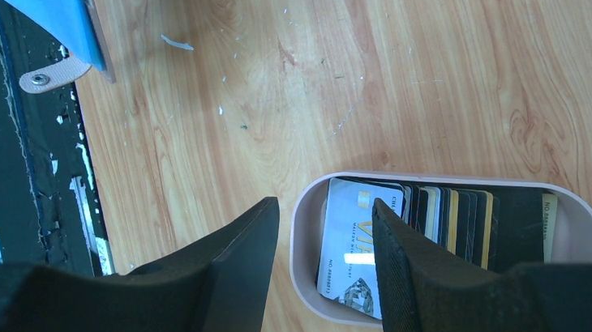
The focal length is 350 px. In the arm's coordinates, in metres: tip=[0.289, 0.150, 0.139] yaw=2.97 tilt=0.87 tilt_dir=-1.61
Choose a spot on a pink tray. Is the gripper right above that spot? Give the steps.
Pink tray: at (578, 232)
Spot straight below the gripper: (347, 188)
Error right in the image ≈ 0.146 m
Error up in the image ≈ -0.028 m
Image right, in the arm's axes = (cos(yaw), sin(yaw)) = (cos(2.97), sin(2.97)) = (-0.985, 0.171)
Image up, in the arm's axes = (-sin(yaw), cos(yaw)) = (-0.171, -0.985)
Move = error right · image right + error up · image up = 0.146 · (-0.985, 0.171) + (-0.028) · (-0.171, -0.985) = (-0.139, 0.053) m
Goal = tip + move = (0.289, 0.150) + (-0.139, 0.053) = (0.150, 0.203) m
Distance to move = √((-0.139)² + 0.053²) = 0.149 m
Lined up (within 0.02 m)? 0.149 ≥ 0.02, so no
